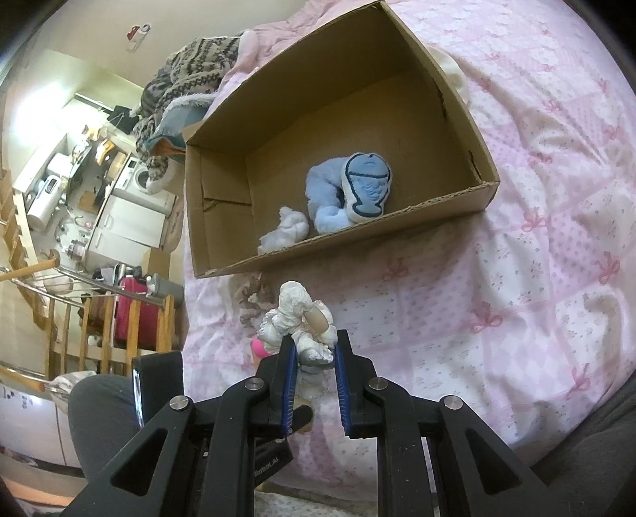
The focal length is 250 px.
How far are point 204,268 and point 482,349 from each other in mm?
275

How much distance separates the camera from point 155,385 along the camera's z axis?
10.3 cm

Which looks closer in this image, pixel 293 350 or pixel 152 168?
pixel 293 350

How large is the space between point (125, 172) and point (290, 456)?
10.582 feet

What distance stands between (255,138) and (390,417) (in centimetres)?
33.9

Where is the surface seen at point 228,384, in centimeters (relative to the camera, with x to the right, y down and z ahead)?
(-11.8, 16.3, 27.6)

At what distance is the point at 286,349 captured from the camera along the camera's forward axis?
10.1cm

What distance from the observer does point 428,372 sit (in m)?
0.153

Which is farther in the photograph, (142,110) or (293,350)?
(142,110)

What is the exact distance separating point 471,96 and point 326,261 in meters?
0.271

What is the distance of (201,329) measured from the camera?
0.355 m

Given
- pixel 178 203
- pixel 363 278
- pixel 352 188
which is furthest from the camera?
pixel 178 203

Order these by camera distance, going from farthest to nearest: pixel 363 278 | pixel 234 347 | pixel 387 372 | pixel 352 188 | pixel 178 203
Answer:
pixel 178 203 → pixel 234 347 → pixel 363 278 → pixel 352 188 → pixel 387 372

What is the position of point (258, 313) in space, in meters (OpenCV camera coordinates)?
(-0.070, 0.065, 0.278)

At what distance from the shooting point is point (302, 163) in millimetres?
286

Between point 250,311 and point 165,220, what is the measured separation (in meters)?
2.878

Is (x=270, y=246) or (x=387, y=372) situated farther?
(x=270, y=246)

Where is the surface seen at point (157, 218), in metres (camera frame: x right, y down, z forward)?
(-1.873, -0.502, 2.415)

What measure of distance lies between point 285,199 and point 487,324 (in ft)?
0.843

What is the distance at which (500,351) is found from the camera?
0.386 ft

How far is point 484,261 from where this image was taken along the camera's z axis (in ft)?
0.496

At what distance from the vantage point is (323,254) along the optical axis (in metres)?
0.257

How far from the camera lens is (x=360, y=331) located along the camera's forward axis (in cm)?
20.4
